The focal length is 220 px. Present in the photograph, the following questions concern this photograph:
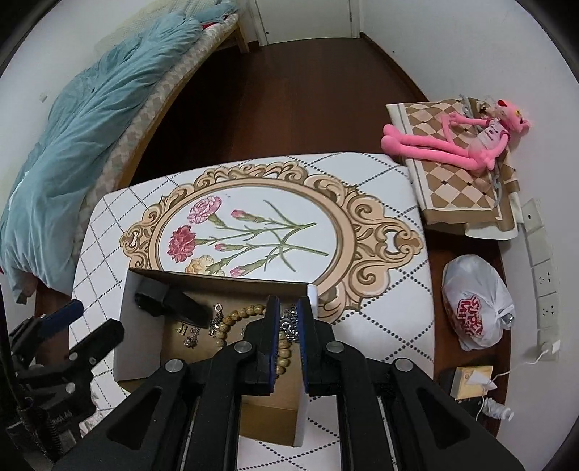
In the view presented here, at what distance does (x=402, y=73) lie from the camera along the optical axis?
920 mm

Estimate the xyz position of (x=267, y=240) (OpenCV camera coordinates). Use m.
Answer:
(-0.022, -0.007, 0.239)

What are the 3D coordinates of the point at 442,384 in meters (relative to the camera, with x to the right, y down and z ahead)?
(0.465, 0.415, 0.453)

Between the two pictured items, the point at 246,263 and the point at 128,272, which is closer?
the point at 128,272

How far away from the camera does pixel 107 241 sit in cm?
29.0

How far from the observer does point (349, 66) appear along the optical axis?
42.67 inches

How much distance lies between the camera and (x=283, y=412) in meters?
0.17

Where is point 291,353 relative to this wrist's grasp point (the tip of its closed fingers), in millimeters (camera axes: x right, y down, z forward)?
(3, 63, 62)

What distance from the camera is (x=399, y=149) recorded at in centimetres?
51.0

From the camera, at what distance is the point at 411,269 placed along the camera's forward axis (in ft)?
0.66

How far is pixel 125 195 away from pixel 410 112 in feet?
2.67

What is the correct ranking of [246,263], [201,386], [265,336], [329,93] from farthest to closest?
[329,93] > [246,263] > [265,336] > [201,386]

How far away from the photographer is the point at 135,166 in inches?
20.06

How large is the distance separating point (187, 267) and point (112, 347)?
0.475 feet

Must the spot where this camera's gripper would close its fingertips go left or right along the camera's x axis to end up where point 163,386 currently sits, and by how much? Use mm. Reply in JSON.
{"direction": "left", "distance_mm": 39}

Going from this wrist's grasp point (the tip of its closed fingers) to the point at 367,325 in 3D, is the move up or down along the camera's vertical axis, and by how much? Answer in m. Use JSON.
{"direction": "down", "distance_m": 0.037}

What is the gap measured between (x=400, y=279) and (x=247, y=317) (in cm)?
15.5

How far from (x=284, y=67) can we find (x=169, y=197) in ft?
4.84

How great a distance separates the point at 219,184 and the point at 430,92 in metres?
1.13

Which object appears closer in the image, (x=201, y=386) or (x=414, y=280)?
(x=201, y=386)

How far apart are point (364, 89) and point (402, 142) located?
2.449 feet

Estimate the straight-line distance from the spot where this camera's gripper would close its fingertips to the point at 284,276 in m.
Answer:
0.09

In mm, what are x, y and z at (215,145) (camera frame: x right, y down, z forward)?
(-346, -480, 950)

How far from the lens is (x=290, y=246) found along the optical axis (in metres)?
0.23

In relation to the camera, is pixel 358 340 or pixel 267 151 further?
pixel 267 151

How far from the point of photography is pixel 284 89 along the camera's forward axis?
105.1 centimetres

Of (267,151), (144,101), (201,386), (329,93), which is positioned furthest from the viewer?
(329,93)
